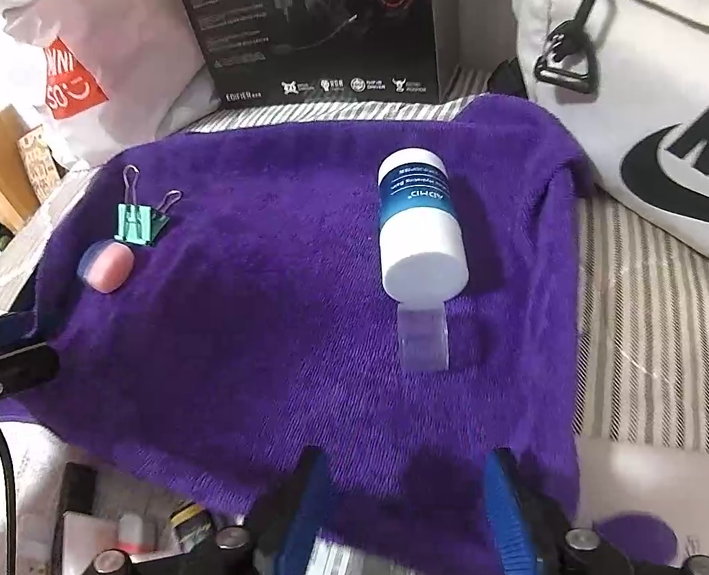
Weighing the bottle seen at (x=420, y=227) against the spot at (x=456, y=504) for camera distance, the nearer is the spot at (x=456, y=504).
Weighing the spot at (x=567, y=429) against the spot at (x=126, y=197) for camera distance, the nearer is the spot at (x=567, y=429).
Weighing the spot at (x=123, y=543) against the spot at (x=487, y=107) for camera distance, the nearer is the spot at (x=123, y=543).
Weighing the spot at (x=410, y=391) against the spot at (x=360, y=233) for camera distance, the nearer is the spot at (x=410, y=391).
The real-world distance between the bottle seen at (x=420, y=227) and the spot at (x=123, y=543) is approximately 18.6 centimetres.
